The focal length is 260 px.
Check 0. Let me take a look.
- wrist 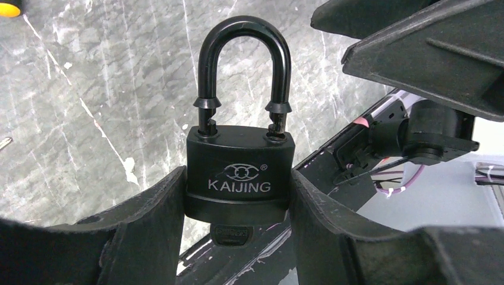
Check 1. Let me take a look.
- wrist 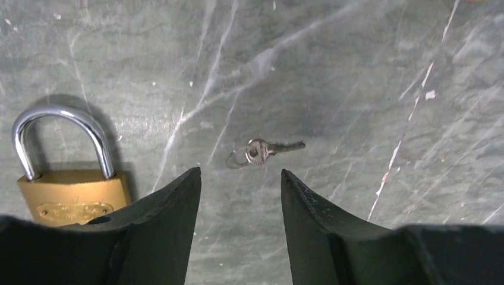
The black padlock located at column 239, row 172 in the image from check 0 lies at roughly 4.7 in from the camera.
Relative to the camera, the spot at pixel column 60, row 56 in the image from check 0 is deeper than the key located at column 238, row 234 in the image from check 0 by 5.6 in.
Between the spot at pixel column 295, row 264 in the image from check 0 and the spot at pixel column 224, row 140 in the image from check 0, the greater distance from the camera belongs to the spot at pixel column 295, row 264 in the image from check 0.
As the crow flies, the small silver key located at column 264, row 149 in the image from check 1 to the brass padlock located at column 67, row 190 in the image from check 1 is 5.3 in.
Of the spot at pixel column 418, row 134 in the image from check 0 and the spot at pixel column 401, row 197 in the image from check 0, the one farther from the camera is the spot at pixel column 401, row 197 in the image from check 0.
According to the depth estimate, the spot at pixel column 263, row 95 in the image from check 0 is 14.9 in from the camera.
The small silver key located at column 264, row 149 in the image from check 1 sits 7.3 in from the camera.
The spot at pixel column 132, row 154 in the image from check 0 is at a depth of 11.9 in.
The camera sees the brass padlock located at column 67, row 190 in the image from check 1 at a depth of 6.6 in.
